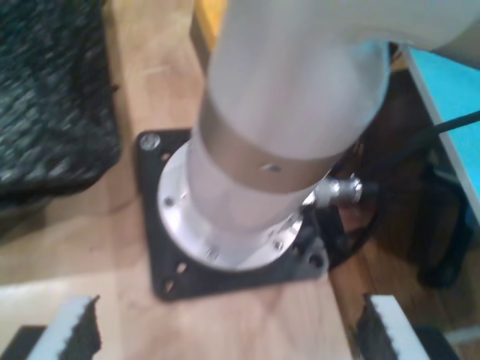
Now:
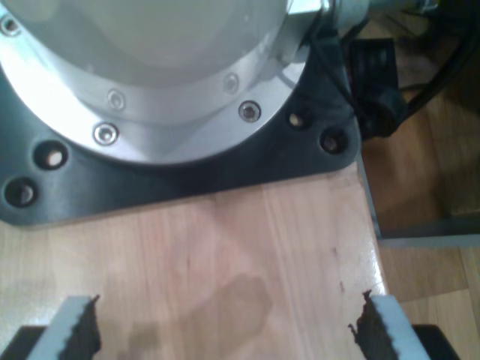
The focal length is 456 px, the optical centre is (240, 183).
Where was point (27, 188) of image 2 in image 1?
[170, 282]
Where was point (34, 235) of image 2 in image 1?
[171, 307]
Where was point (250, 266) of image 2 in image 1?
[278, 327]
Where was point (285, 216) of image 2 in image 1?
[294, 300]
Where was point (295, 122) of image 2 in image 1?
[297, 251]
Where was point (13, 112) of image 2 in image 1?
[164, 245]
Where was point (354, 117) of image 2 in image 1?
[325, 249]
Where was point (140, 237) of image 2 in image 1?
[222, 309]
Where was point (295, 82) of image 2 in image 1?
[297, 231]
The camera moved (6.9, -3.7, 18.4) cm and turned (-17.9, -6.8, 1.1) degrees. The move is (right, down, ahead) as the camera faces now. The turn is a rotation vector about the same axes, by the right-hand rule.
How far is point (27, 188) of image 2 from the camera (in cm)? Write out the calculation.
Match in image 1: (170, 282)
Lens distortion: small
Without the rotation = (170, 282) rotated by (17.9, 6.8, -1.1) degrees = (226, 138)
Shift in x = 226 - 27 = 199 px
Pixels from centre = 226 - 240 = -14 px
Depth = (focal length * move right - pixels from centre * move ahead) / shift = (456 * 6.9 - (-14) * 18.4) / 199 = (3146.4 - (-257.6)) / 199 = 3404 / 199 = 17.1 cm
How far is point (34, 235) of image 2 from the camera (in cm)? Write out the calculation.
Match in image 1: (171, 307)
Lens distortion: small
Without the rotation = (171, 307) rotated by (17.9, 6.8, -1.1) degrees = (228, 162)
Shift in x = 228 - 34 = 194 px
Pixels from centre = 228 - 240 = -12 px
Depth = (focal length * move right - pixels from centre * move ahead) / shift = (456 * 6.9 - (-12) * 18.4) / 194 = (3146.4 - (-220.8)) / 194 = 3367.2 / 194 = 17.4 cm
